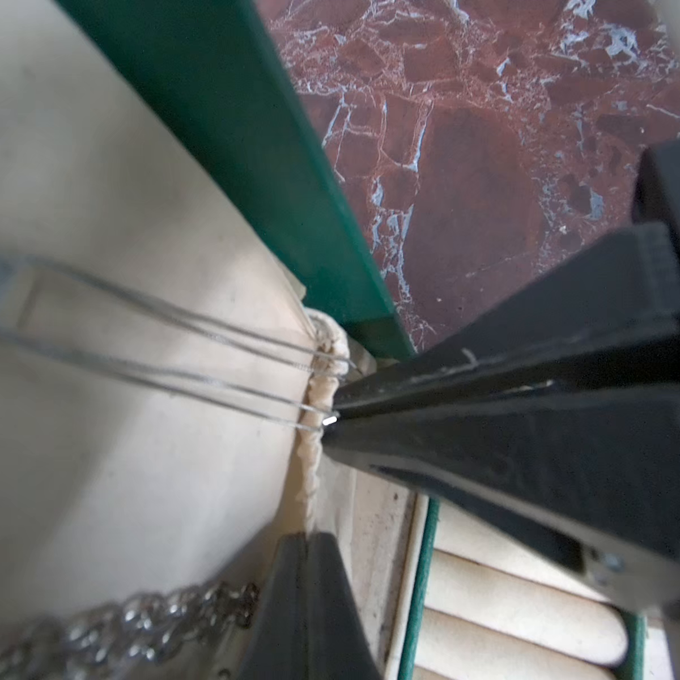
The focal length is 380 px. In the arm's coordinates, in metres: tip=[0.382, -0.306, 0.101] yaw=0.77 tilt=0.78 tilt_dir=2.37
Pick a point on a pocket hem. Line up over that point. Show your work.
Pocket hem: at (317, 466)
Going straight down, the gripper lands at: (312, 513)
Error right in the image ~ 0.003 m
Error up in the image ~ 0.020 m
Image right, in the arm's axes = (cos(yaw), sin(yaw)) = (cos(0.77), sin(0.77)) = (0.718, 0.696)
Image up, in the arm's axes = (-sin(yaw), cos(yaw)) = (-0.696, 0.718)
Move = error right * image right + error up * image up = 0.003 * (0.718, 0.696) + 0.020 * (-0.696, 0.718) = (-0.012, 0.016) m
Target = tip + move = (0.382, -0.306) + (-0.012, 0.016) = (0.370, -0.290) m
Length of the move = sqrt((-0.012)**2 + 0.016**2) = 0.02000 m
Lined up to begin with (within 0.02 m)? 0.02000 >= 0.02, so no
